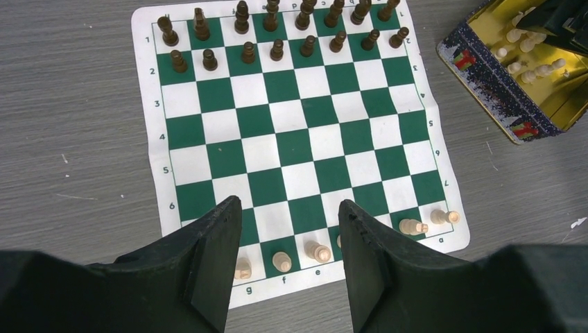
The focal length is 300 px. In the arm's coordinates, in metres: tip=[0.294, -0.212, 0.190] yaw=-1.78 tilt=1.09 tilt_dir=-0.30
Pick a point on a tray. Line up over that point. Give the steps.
Tray: at (485, 91)
Spot straight below the gripper: (262, 219)
Error right in the image ≈ 0.265 m
Error up in the image ≈ 0.154 m
Image right, in the arm's axes = (cos(yaw), sin(yaw)) = (cos(-1.78), sin(-1.78)) = (-0.208, -0.978)
Image up, in the arm's axes = (-sin(yaw), cos(yaw)) = (0.978, -0.208)
Move = error right · image right + error up · image up = 0.265 · (-0.208, -0.978) + 0.154 · (0.978, -0.208) = (0.095, -0.291) m
New position = tip + move = (0.294, -0.212) + (0.095, -0.291) = (0.389, -0.503) m
Distance to move = √(0.095² + (-0.291)²) = 0.306 m
Lined up already (within 0.02 m)? 0.306 ≥ 0.02, so no
